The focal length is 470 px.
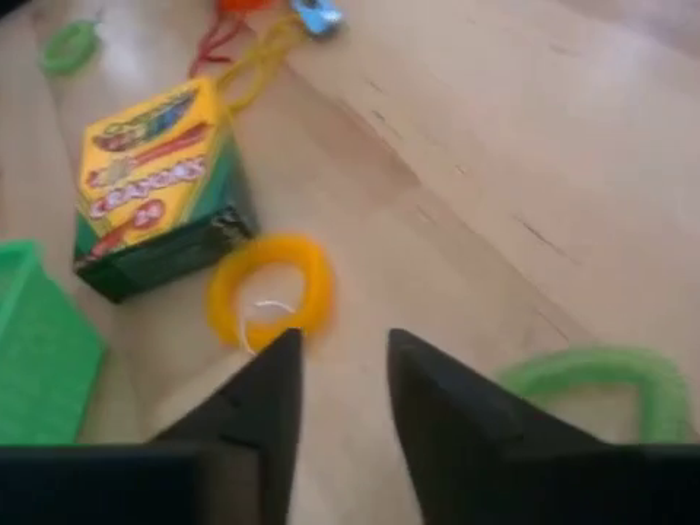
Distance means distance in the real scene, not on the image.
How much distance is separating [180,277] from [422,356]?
135 mm

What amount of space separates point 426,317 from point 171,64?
0.807ft

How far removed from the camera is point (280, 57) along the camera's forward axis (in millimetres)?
267

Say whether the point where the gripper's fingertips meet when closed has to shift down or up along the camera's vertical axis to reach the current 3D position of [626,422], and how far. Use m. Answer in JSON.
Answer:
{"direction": "down", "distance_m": 0.022}

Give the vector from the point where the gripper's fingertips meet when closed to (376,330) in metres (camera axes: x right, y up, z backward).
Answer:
(0.008, -0.003, -0.051)

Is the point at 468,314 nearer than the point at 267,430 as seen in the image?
No

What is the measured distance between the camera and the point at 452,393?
7.6cm

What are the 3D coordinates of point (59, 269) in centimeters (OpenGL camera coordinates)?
(-14.3, -0.3, -22.0)

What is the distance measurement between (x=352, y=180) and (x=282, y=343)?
0.118m

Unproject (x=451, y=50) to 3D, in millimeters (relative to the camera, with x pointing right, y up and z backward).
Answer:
(48, 101, -230)

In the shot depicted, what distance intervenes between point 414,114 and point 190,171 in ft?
0.330

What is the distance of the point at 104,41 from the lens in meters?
0.347

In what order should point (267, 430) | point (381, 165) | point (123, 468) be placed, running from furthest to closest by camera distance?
point (381, 165), point (267, 430), point (123, 468)

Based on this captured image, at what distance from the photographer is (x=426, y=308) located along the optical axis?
16.0 cm

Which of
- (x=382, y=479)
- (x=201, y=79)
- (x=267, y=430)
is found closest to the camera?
(x=267, y=430)

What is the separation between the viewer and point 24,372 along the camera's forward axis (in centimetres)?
13.9

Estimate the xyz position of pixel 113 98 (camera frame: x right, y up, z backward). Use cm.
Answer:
(-15.4, 10.7, -29.5)

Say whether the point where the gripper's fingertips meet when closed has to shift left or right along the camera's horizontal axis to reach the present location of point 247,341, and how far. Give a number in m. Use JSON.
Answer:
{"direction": "left", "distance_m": 0.038}

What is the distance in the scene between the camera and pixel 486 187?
18.1cm

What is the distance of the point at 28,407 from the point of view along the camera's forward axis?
0.141 meters

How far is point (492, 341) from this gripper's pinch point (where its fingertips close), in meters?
0.058

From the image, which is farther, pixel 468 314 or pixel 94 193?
pixel 94 193

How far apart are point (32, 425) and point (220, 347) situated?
6.5 cm

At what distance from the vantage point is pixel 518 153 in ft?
0.610

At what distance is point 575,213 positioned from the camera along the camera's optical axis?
0.166m

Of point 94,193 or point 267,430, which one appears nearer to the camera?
point 267,430

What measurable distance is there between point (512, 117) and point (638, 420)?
0.397ft
